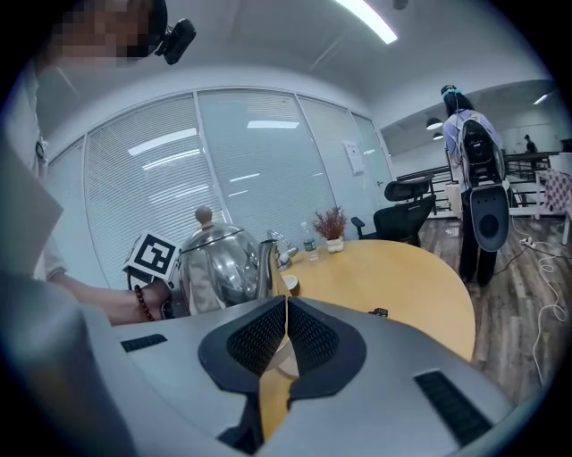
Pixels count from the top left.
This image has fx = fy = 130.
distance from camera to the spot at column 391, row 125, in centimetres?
I'd say 199.7 centimetres.
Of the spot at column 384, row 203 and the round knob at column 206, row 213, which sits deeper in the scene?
The spot at column 384, row 203, it's more distant.
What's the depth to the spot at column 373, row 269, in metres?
Estimated at 0.483 metres.
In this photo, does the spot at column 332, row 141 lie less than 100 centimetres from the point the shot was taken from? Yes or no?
No
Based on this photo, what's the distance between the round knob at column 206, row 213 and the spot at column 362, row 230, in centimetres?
Around 183.9 centimetres, point to point.
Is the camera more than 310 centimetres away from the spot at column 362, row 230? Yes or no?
No
